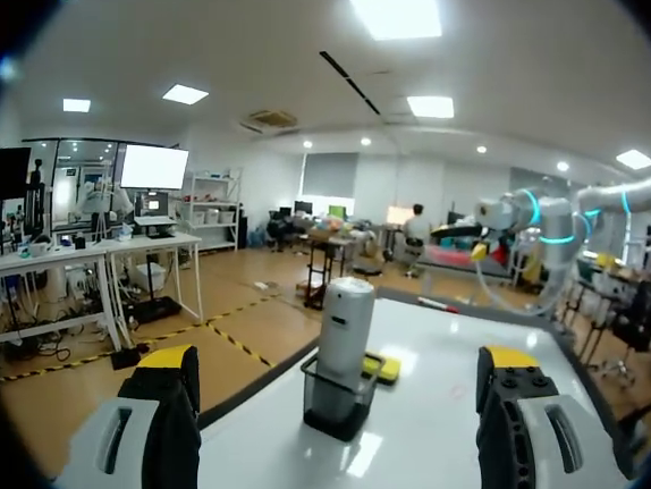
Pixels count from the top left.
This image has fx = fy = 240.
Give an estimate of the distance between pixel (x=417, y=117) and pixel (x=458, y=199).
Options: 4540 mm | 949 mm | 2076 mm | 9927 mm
2076 mm
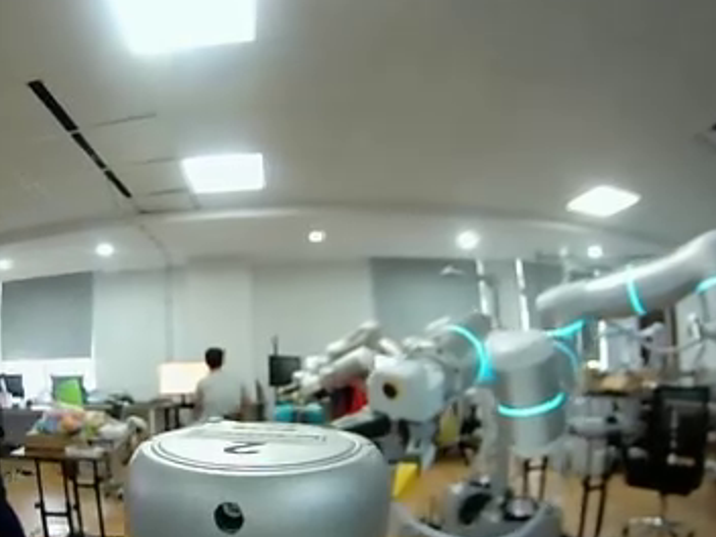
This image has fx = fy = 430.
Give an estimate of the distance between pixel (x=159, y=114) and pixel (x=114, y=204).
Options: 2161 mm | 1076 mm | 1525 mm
1525 mm
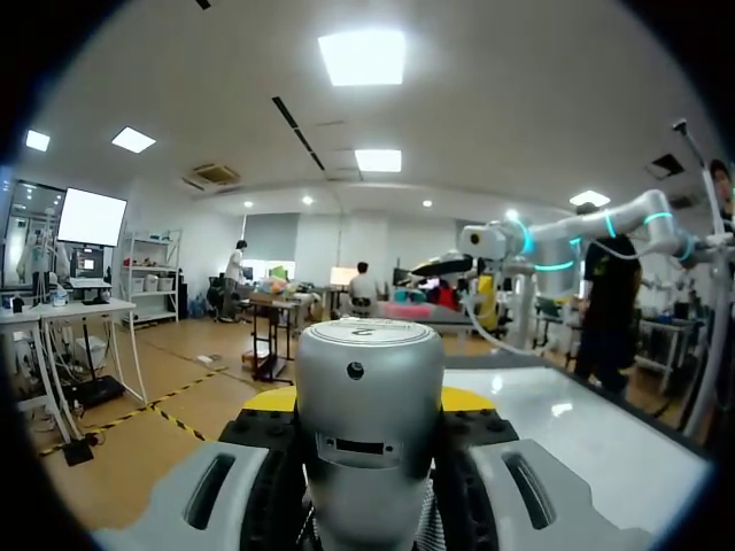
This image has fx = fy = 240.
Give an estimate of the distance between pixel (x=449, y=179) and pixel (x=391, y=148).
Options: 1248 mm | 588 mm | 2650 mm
1248 mm
